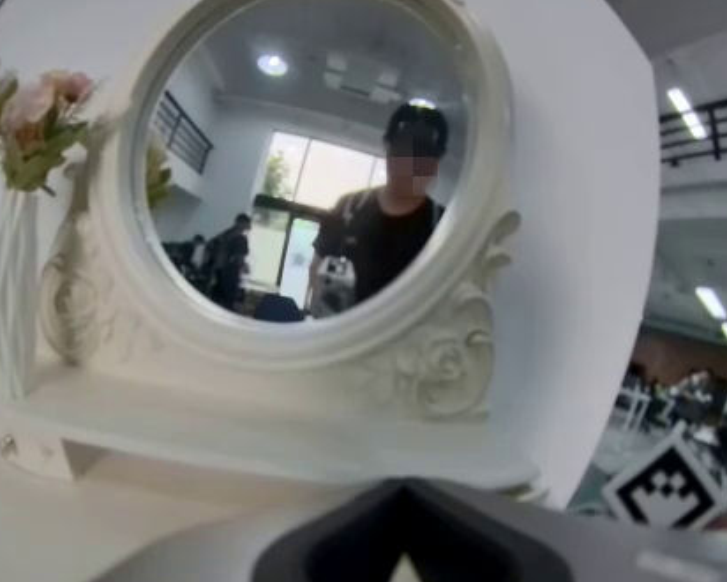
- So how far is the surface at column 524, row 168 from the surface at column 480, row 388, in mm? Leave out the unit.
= 367
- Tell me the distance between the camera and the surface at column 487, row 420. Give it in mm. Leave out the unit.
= 358
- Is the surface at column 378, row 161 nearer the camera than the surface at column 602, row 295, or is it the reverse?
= surface at column 378, row 161
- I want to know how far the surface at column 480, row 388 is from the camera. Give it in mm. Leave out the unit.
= 346
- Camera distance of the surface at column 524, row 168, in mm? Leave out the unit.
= 387
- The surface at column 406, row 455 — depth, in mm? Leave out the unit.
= 253
